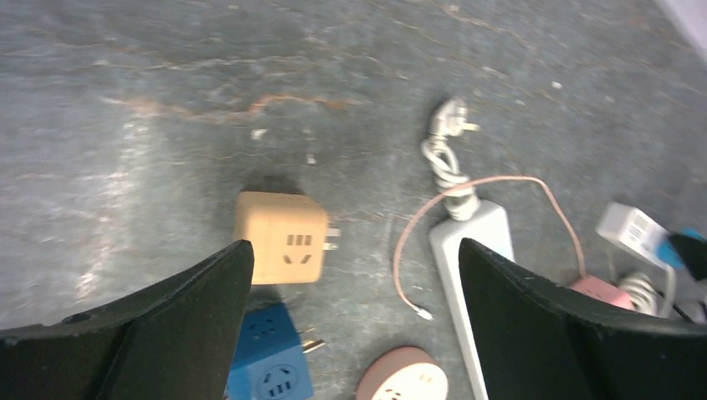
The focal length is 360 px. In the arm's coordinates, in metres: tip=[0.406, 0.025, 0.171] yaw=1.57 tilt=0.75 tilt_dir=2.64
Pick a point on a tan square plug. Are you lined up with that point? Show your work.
Tan square plug: pixel (281, 220)
Where the gripper would land if it went straight down: (275, 182)
Gap right in the image ≈ -0.008 m
Gap up in the image ≈ -0.015 m
Image right, in the arm's axes = (cos(yaw), sin(yaw)) = (cos(1.57), sin(1.57)) = (0.001, 1.000)
Image up, in the arm's axes = (-sin(yaw), cos(yaw)) = (-1.000, 0.001)
Move = gap right × image right + gap up × image up = -0.008 × (0.001, 1.000) + (-0.015) × (-1.000, 0.001) = (0.015, -0.008) m
Target = tip + move = (0.406, 0.025) + (0.015, -0.008) = (0.421, 0.017) m
Length of the move = √(0.015² + (-0.008)²) = 0.017 m
Lined up (within 0.02 m)? 0.017 < 0.02, so yes
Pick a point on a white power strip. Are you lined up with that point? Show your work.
White power strip: pixel (484, 228)
Where the gripper would land if it went straight down: (275, 182)
Gap right in the image ≈ 0.197 m
Gap up in the image ≈ -0.059 m
Image right, in the arm's axes = (cos(yaw), sin(yaw)) = (cos(1.57), sin(1.57)) = (0.001, 1.000)
Image up, in the arm's axes = (-sin(yaw), cos(yaw)) = (-1.000, 0.001)
Move = gap right × image right + gap up × image up = 0.197 × (0.001, 1.000) + (-0.059) × (-1.000, 0.001) = (0.059, 0.197) m
Target = tip + move = (0.406, 0.025) + (0.059, 0.197) = (0.465, 0.222) m
Length of the move = √(0.059² + 0.197²) = 0.206 m
Lined up (within 0.02 m)? 0.206 ≥ 0.02, so no
